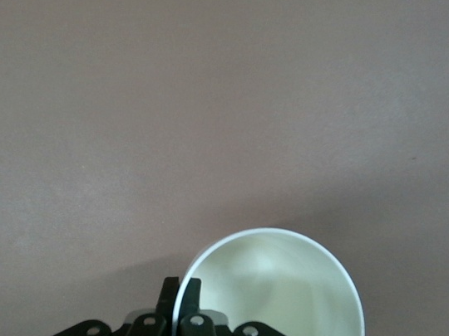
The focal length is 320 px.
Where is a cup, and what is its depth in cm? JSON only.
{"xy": [273, 276], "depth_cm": 19.7}
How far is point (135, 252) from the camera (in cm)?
26.8
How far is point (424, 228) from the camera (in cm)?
27.4
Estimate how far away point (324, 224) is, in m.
0.272
